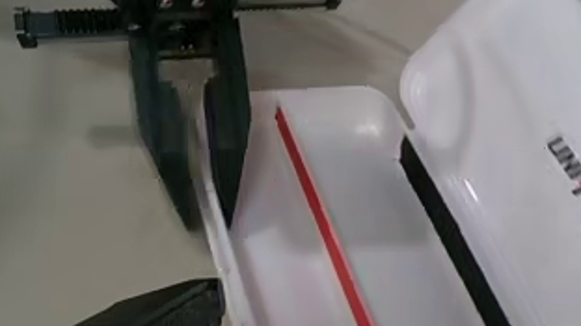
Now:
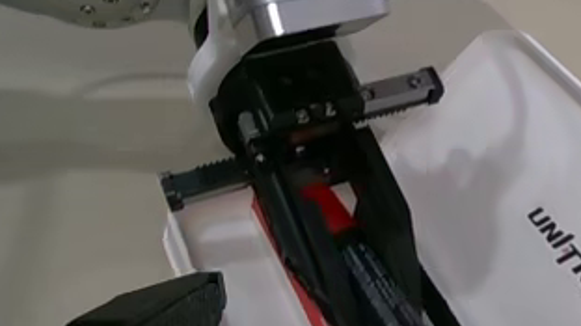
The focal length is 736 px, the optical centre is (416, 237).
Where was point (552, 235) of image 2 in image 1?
[570, 166]
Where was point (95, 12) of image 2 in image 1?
moved
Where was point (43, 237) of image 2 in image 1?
[74, 138]
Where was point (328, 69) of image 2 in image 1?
moved
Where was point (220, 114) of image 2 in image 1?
moved
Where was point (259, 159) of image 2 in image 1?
moved
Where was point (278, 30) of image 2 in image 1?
moved
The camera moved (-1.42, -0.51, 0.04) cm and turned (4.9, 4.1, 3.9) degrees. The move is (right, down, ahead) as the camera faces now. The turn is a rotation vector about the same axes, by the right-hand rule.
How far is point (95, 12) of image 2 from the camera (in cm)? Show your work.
Match in image 1: it moved, so can't triangulate
Depth ≈ 28.4 cm
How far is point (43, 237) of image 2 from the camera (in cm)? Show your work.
Match in image 1: (74, 138)
Lens distortion: small
Without the rotation = (74, 138) rotated by (-4.9, -4.1, -3.9) degrees = (6, 225)
Shift in x = 6 − 43 = -37 px
Pixels from centre = 6 − 416 = -410 px
Depth = (focal length × move right − pixels from centre × move ahead) ÷ shift = (736 × (-1.42) − (-410) × 0.04) ÷ (-37) = (-1045.12 − (-16.4)) ÷ (-37) = -1028.72 ÷ (-37) = 27.8 cm
